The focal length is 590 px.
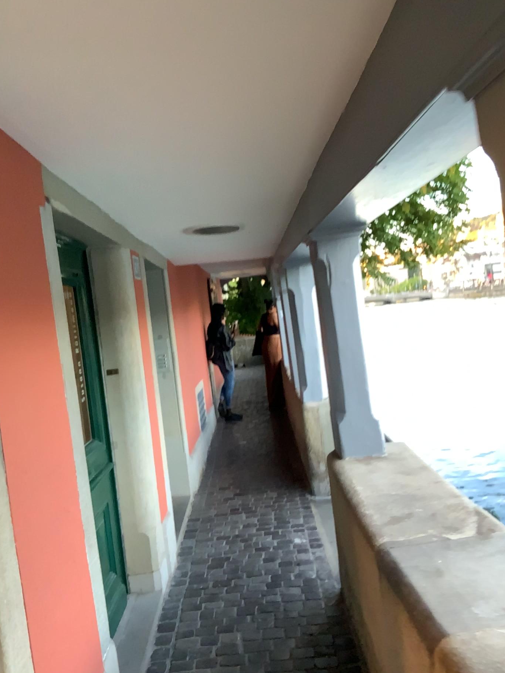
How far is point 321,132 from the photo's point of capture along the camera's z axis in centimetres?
196

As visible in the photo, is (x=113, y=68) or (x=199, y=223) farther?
(x=199, y=223)

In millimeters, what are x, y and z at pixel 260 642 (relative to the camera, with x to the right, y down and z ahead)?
(35, 1388, 2693)

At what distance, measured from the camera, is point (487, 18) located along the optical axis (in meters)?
0.82

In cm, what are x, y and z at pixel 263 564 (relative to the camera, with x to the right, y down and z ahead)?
(6, 136, 353)

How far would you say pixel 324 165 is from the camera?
7.06ft

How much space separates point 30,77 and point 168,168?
898mm

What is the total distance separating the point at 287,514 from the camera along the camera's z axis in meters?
4.34

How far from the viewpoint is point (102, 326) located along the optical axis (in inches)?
127

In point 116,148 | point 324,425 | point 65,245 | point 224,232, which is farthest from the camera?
point 324,425

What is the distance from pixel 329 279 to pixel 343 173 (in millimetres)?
1047

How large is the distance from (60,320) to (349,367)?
57.2 inches

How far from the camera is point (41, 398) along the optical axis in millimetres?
1708

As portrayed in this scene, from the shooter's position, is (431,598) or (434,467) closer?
(431,598)

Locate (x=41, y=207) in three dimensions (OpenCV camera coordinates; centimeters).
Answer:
(-64, -39, 179)

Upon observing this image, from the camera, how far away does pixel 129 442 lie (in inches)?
128

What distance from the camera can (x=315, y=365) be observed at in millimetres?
4581

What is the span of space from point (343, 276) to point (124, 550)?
1.88 m

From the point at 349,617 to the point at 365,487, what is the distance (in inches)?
27.0

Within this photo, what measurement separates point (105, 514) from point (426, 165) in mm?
2112

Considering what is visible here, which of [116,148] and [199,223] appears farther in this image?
[199,223]

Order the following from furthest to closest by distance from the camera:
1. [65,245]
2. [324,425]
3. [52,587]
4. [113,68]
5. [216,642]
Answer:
[324,425], [216,642], [65,245], [52,587], [113,68]

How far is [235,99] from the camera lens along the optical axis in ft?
5.32
